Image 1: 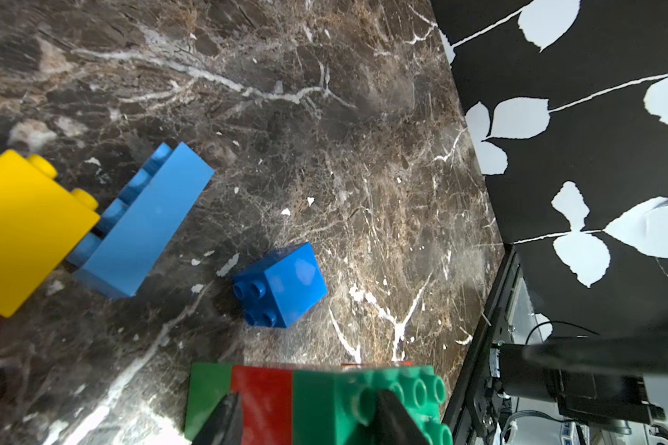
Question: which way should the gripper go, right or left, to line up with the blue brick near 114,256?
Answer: Left

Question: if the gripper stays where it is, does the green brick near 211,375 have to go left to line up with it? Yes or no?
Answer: No

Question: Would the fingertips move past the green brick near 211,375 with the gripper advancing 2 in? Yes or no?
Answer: Yes

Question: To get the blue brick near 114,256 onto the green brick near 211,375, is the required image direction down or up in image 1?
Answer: Down

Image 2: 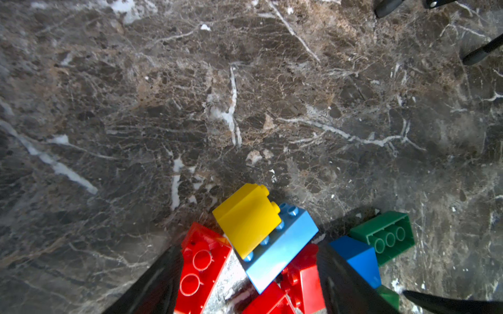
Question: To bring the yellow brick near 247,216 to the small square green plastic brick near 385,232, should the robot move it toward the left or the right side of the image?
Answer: Right

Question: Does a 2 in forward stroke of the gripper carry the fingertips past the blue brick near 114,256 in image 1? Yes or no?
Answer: Yes

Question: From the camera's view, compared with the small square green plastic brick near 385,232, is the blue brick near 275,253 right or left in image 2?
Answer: Left

